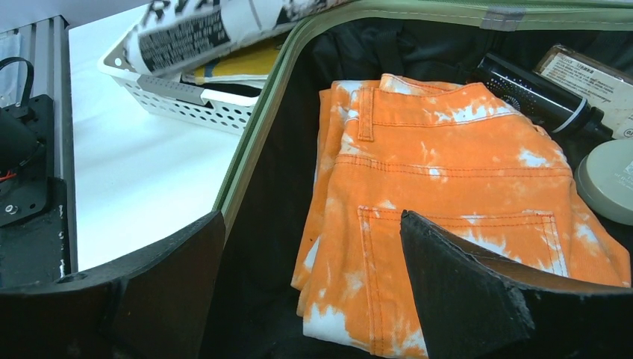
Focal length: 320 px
> the spot at pixel (492,287) vs the spot at pixel (484,255), which is further away
It would be the spot at pixel (484,255).
> Is the spot at pixel (211,248) more than 30 centimeters from where the picture was taken? (Y/N)
N
> I'd like the distance from the camera to the spot at pixel (405,61). Answer in cm.
Close to 35.1 centimeters.
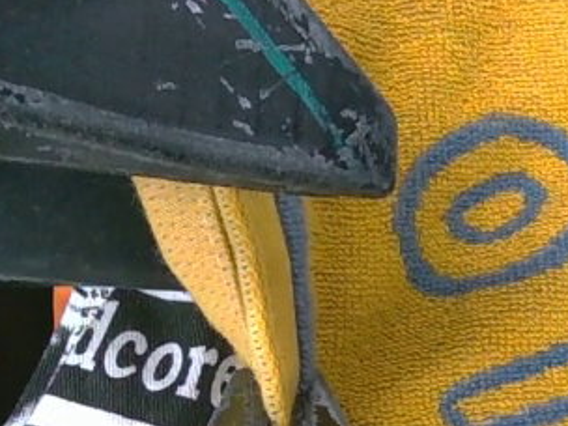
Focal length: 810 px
> the spot at pixel (348,2) vs the spot at pixel (262,202), which is further away
It would be the spot at pixel (348,2).
> Is the spot at pixel (139,129) more than 20 centimeters from where the picture was taken? (Y/N)
N
> I'd like the distance from the camera to the spot at pixel (197,273). Answer in cm.
Close to 13.5 centimeters.
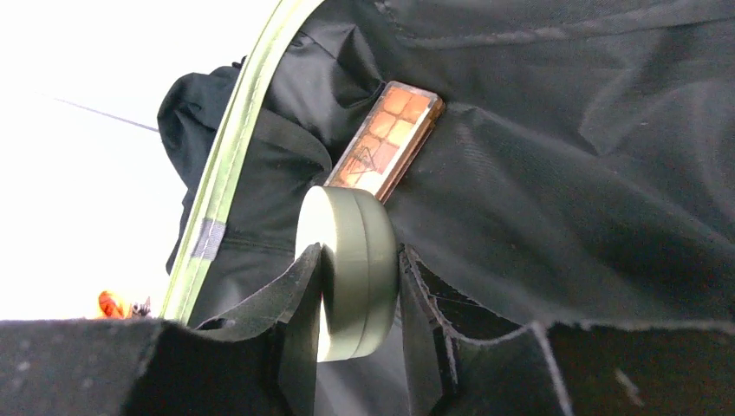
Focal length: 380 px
> the spot at pixel (646,208) vs the spot at pixel (365,308), which is further away
It would be the spot at pixel (646,208).
> Is the spot at pixel (654,162) more than 10 centimeters from where the picture was taken? (Y/N)
Y
> I'd like the distance from the camera to the spot at pixel (282,95). Answer in cm.
Close to 28.1 centimeters.
